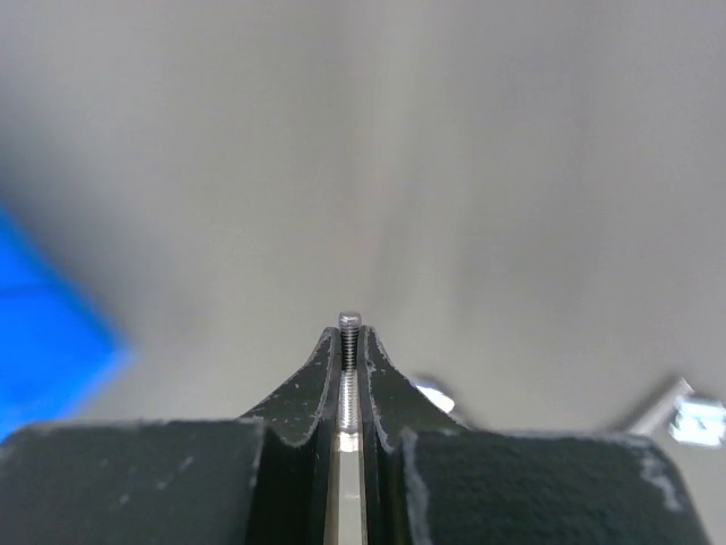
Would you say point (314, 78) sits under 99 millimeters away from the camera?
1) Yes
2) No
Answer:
2) No
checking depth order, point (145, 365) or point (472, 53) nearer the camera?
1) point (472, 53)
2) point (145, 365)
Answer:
1) point (472, 53)
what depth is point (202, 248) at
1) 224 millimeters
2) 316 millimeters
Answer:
1) 224 millimeters
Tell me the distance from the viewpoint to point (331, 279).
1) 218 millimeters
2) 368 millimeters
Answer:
1) 218 millimeters
